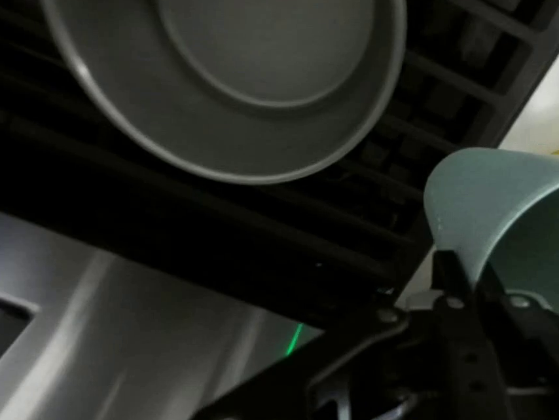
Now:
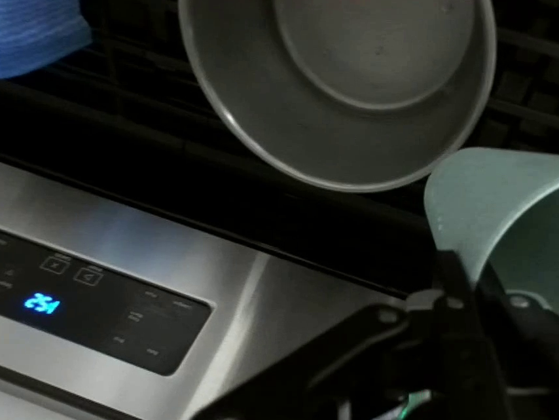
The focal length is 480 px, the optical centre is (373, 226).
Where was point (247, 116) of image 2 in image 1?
[111, 83]
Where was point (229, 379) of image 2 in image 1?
[46, 400]
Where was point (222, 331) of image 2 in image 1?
[43, 342]
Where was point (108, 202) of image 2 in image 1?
out of view
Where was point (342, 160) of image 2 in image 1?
[222, 150]
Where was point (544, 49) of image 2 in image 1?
[433, 70]
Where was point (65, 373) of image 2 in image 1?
out of view
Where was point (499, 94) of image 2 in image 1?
[384, 112]
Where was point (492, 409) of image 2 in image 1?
on the gripper
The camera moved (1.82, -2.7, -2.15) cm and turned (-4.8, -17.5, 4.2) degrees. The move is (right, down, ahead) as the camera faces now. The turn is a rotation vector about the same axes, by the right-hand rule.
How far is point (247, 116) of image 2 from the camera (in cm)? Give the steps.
Same point in image 1: (111, 83)
Lens distortion: small
With the camera's turn undone = (111, 83) rotated by (4.8, 17.5, -4.2) degrees = (265, 69)
Parallax in y = 69 − 116 = -47 px
Pixels from centre = 69 − 226 = -157 px
Depth = (focal length × move down − pixels from centre × move ahead) ÷ parallax = (480 × (-2.7) − (-157) × (-2.15)) ÷ (-47) = (-1296 − 337.55) ÷ (-47) = -1633.55 ÷ (-47) = 34.8 cm
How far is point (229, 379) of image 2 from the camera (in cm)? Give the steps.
Same point in image 1: (46, 400)
Lens distortion: small
With the camera's turn undone = (46, 400) rotated by (4.8, 17.5, -4.2) degrees = (243, 351)
Parallax in y = 351 − 379 = -28 px
Pixels from centre = 351 − 226 = 125 px
Depth = (focal length × move down − pixels from centre × move ahead) ÷ parallax = (480 × (-2.7) − 125 × (-2.15)) ÷ (-28) = (-1296 − (-268.75)) ÷ (-28) = -1027.25 ÷ (-28) = 36.7 cm
